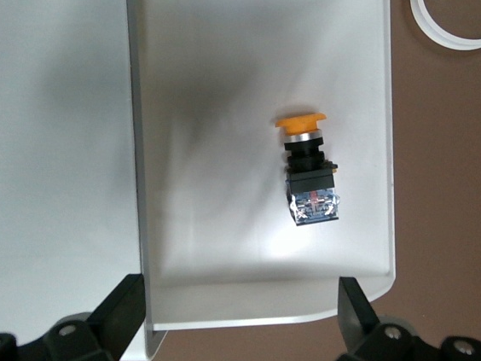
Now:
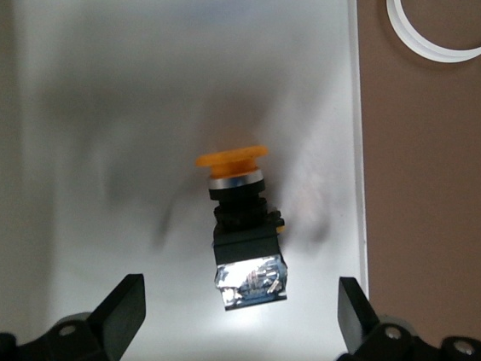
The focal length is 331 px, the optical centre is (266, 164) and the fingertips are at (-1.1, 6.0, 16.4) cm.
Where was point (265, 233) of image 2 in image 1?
[324, 173]
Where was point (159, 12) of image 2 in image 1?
[245, 17]
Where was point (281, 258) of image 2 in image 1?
[335, 190]
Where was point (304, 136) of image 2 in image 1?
[349, 107]
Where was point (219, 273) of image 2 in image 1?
[291, 200]
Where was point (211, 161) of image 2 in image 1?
[286, 123]
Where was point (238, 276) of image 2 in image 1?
[304, 202]
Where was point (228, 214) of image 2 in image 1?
[298, 160]
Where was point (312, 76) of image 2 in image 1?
[355, 64]
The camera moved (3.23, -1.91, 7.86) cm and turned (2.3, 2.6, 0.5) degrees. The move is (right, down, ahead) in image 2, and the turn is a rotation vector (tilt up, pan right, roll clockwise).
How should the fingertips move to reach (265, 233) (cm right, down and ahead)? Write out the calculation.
In image 1: (324, 173)
Lens distortion: small
Without the rotation = (324, 173) rotated by (-2.3, -2.6, -0.5) degrees = (309, 186)
Shift in y = 186 − 233 = -47 px
Pixels from centre = 186 − 164 = 22 px
Depth = (focal length × move down − pixels from centre × move ahead) ÷ shift = (331 × (-1.91) − 22 × 7.86) ÷ (-47) = (-632.21 − 172.92) ÷ (-47) = -805.13 ÷ (-47) = 17.1 cm
Right of the camera = (x − centre x) × depth ÷ focal length = (265 − 266) × 17.1 ÷ 331 = -0.1 cm
Down from the camera = (y − centre y) × depth ÷ focal length = (233 − 164) × 17.1 ÷ 331 = 3.6 cm
From the fingertips = (right, down, depth) − fingertips = (-0.1, 3.6, 17.1) − (-1.1, 6.0, 16.4) = (1.0, -2.4, 0.7) cm
If I closed now, would that point be between the fingertips? no
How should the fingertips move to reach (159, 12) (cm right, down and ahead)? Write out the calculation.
In image 1: (245, 17)
Lens distortion: small
Without the rotation = (245, 17) rotated by (-2.3, -2.6, -0.5) degrees = (229, 32)
Shift in x = 229 − 159 = 70 px
Pixels from centre = 229 − 266 = -37 px
Depth = (focal length × move right − pixels from centre × move ahead) ÷ shift = (331 × 3.23 − (-37) × 7.86) ÷ 70 = (1069.13 − (-290.82)) ÷ 70 = 1359.95 ÷ 70 = 19.4 cm
Right of the camera ≈ -6.4 cm
Down from the camera ≈ -9.0 cm
From the fingertips = (right, down, depth) − fingertips = (-6.4, -9.0, 19.4) − (-1.1, 6.0, 16.4) = (-5.3, -15.0, 3.0) cm
If I closed now, would that point be between the fingertips? no
